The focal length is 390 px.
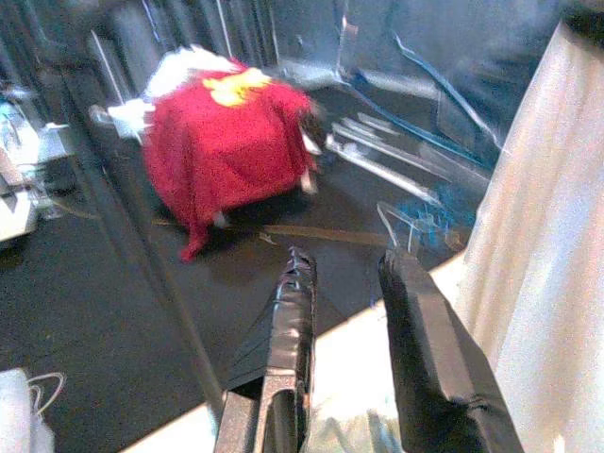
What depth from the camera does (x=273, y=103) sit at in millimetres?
1529

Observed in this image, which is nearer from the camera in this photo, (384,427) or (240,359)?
(240,359)

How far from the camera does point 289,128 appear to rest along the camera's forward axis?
1.49m

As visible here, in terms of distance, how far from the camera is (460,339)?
0.226ft

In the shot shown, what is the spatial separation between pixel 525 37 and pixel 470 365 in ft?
2.05

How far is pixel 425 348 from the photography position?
6.7cm

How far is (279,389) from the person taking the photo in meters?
0.06

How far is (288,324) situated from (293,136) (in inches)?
57.91

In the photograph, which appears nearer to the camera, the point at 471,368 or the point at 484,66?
the point at 471,368

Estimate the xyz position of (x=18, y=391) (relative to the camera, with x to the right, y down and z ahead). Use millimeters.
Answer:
(-552, 321, 736)

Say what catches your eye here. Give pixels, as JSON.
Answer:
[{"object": "white garment", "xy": [546, 236]}]

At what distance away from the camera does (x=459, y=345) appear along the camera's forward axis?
0.220ft

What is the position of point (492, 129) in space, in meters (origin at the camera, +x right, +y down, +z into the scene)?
(0.290, -0.147, 0.595)

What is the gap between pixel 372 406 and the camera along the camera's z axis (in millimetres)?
953

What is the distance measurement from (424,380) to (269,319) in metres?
0.03

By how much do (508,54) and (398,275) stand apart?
60.4cm

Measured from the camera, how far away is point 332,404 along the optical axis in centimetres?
95.4

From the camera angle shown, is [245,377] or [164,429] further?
[164,429]
